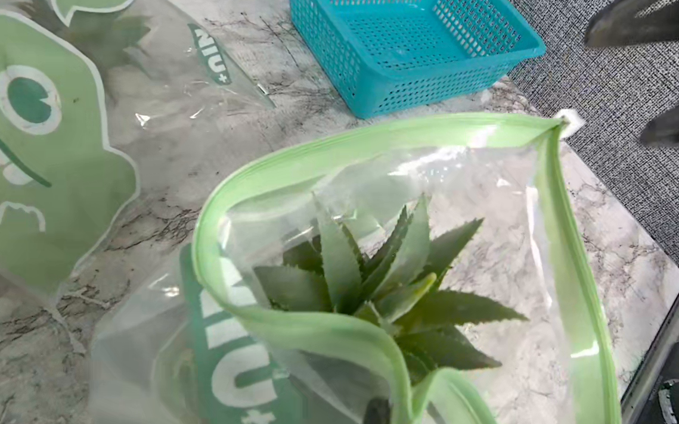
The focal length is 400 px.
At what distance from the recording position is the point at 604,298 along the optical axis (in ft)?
1.60

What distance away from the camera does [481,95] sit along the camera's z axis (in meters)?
0.62

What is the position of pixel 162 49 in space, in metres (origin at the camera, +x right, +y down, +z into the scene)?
(-0.168, -0.148, 0.401)

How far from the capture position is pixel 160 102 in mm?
425

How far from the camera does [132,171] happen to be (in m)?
0.35

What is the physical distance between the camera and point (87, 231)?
1.001ft

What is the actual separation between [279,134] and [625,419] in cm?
47.8

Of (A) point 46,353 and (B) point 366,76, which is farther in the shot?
(B) point 366,76

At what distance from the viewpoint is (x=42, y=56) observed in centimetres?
30.4

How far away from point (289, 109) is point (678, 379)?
54.7 centimetres

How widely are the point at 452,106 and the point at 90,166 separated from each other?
1.508 ft

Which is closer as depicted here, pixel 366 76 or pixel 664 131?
pixel 664 131

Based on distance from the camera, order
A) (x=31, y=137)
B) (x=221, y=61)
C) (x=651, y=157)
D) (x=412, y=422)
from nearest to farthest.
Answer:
(x=412, y=422)
(x=31, y=137)
(x=221, y=61)
(x=651, y=157)

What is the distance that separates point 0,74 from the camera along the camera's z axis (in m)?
0.28

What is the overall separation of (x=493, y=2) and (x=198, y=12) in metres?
0.44

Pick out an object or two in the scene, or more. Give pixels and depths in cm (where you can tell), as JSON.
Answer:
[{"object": "open bag", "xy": [511, 209]}, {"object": "basket", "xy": [391, 31], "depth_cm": 62.8}]

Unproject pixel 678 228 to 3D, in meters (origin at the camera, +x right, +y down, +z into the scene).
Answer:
(0.566, 0.026, 0.610)

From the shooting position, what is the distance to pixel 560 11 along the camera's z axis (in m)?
0.64
